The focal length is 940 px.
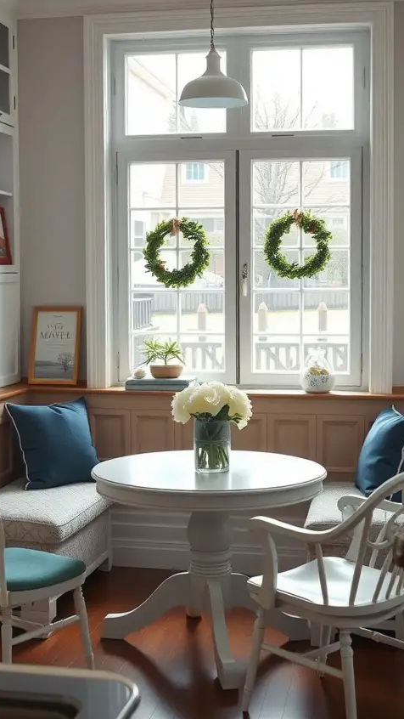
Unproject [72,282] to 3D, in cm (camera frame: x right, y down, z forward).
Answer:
(-72, -43, 523)

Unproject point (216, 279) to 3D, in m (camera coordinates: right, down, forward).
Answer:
(0.08, -0.44, 5.17)

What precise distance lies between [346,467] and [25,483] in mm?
1650

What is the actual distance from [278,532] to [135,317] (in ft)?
7.51

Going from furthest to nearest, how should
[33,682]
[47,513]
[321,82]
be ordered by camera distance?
[321,82], [47,513], [33,682]

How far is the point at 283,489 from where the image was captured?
136 inches

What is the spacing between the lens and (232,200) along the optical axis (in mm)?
5098

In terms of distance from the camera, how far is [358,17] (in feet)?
15.7

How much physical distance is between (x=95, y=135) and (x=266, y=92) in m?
0.96

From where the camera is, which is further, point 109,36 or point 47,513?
point 109,36

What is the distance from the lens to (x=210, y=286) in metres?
5.18

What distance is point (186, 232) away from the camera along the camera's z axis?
510 cm

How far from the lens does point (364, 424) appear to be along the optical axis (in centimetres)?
478

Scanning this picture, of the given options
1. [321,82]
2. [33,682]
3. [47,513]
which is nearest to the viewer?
[33,682]

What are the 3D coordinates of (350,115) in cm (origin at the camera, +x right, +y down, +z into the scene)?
(80, -130, 500)

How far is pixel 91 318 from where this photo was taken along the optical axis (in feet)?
16.9

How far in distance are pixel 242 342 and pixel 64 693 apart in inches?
157

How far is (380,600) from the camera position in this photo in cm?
307

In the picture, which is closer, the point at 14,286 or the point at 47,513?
the point at 47,513

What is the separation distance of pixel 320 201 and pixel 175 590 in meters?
2.27

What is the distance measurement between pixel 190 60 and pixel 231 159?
60 cm

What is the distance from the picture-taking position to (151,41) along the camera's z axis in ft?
16.8

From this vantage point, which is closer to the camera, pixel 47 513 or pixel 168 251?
pixel 47 513
